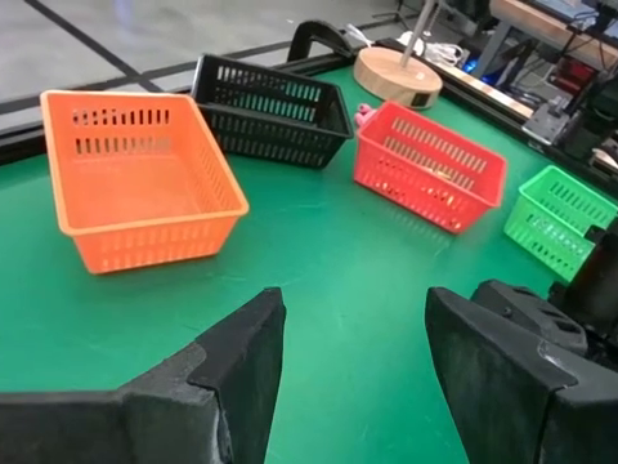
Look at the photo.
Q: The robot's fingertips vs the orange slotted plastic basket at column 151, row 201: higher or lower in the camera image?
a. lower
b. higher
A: a
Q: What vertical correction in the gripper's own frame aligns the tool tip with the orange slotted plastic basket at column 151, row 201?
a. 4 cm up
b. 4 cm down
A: b
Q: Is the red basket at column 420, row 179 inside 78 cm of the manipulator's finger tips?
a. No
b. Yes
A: b
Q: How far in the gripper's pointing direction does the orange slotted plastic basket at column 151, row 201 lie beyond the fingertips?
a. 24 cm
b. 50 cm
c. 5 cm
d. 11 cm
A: a
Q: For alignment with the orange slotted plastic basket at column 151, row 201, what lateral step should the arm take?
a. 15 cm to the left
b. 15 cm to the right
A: a
